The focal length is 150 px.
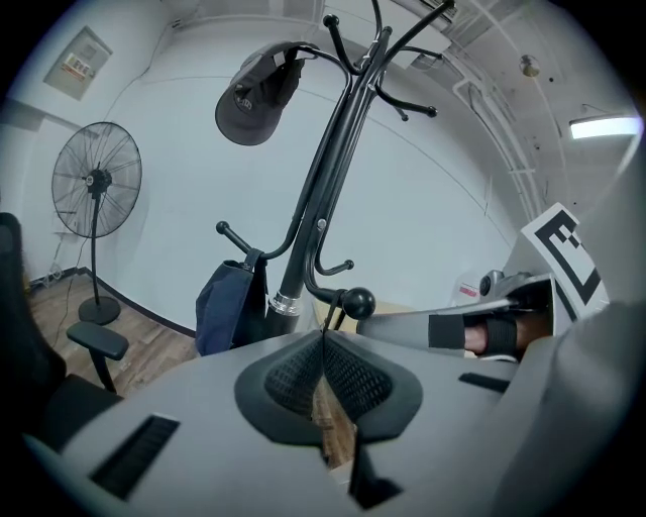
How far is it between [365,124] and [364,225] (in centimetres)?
84.6

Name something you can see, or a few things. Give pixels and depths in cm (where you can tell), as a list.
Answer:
- dark blue bag (226, 303): 19.8 cm
- thin black strap (328, 319)
- dark cap (256, 97)

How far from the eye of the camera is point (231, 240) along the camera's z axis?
0.724 feet

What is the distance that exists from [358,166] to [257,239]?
900 millimetres

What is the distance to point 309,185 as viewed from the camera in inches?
7.84

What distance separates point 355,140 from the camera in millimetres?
196

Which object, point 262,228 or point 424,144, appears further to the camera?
point 424,144

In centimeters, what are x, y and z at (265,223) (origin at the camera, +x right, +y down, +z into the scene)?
(-37.4, -22.3, 95.5)

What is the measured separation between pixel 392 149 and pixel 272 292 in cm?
147.9

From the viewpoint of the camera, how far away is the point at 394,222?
3.783ft

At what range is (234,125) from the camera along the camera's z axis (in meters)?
0.193

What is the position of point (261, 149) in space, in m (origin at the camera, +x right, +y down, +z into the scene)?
(-0.411, -0.726, 0.864)

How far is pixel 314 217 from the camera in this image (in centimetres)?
19.3

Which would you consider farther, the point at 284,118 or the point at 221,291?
the point at 284,118

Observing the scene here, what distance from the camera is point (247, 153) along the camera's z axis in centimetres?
85.0

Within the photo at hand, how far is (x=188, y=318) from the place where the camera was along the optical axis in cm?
93.7

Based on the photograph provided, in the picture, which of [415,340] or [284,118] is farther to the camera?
[284,118]

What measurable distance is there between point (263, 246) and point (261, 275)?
822 mm
